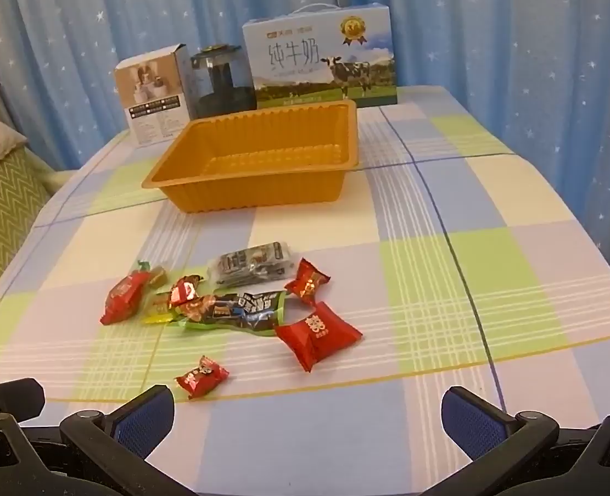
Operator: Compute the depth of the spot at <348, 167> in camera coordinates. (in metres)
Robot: 0.451 metres
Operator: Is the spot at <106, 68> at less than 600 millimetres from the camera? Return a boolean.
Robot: false
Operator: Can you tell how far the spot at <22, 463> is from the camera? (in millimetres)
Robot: 55 millimetres
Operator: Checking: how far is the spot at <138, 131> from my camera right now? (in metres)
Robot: 0.794 metres
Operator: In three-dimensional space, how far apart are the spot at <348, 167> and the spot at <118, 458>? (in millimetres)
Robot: 415 millimetres
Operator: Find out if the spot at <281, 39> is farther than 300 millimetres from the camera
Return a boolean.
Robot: true
